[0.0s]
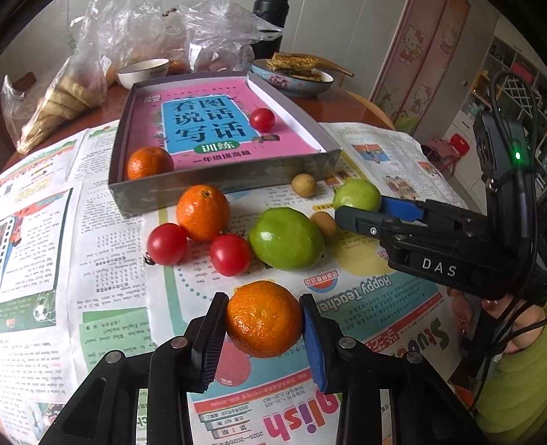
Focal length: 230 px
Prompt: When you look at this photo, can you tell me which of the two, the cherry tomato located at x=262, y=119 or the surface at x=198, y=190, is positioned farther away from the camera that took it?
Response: cherry tomato located at x=262, y=119

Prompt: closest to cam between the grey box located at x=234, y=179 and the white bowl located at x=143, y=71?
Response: grey box

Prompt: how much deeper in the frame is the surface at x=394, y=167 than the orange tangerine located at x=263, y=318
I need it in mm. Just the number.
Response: 224

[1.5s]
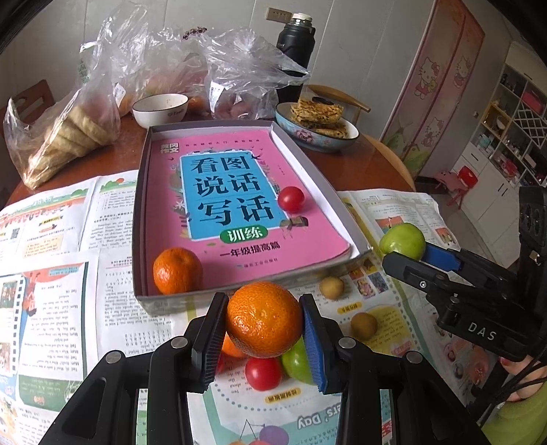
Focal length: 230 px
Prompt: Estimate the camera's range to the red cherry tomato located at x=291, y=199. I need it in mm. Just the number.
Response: 259

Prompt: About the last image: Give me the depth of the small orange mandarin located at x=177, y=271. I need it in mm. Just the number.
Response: 154

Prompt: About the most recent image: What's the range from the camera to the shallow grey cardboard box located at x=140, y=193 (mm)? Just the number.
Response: 225

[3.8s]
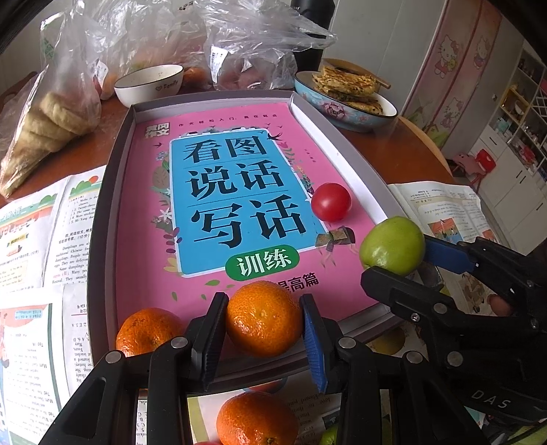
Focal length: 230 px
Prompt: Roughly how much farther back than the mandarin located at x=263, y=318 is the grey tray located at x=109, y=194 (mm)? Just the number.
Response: 51

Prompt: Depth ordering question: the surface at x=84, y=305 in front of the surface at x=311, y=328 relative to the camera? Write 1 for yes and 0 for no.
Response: 0

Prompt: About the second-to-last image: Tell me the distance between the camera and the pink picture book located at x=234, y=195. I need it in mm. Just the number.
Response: 275

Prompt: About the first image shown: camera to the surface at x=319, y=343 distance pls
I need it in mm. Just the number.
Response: 76

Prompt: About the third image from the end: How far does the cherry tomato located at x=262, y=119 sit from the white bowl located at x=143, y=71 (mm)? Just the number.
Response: 287

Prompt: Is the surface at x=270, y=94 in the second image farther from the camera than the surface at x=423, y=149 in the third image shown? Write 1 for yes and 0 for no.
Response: 1

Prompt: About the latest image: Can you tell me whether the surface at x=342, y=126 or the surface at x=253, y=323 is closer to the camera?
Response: surface at x=253, y=323

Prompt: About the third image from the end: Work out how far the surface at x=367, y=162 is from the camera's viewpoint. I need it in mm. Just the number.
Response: 303

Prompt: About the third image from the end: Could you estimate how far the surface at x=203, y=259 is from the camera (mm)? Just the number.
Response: 165

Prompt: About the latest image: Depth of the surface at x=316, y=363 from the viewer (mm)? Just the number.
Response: 73

